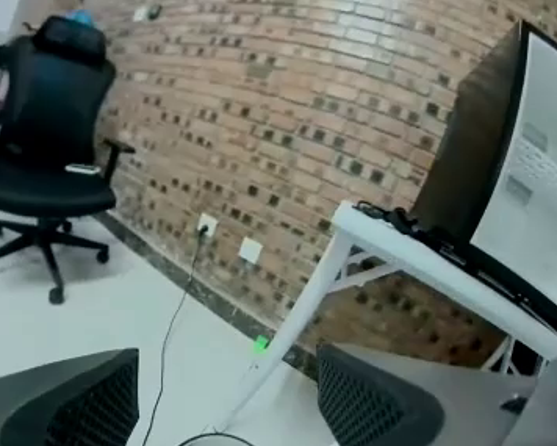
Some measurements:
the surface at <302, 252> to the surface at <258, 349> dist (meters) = 0.518
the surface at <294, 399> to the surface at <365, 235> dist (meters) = 0.901
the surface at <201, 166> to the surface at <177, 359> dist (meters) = 0.859
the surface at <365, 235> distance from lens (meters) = 0.287
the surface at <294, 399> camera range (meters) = 0.843
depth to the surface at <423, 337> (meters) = 0.856
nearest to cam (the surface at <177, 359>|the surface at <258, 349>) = surface at <177, 359>
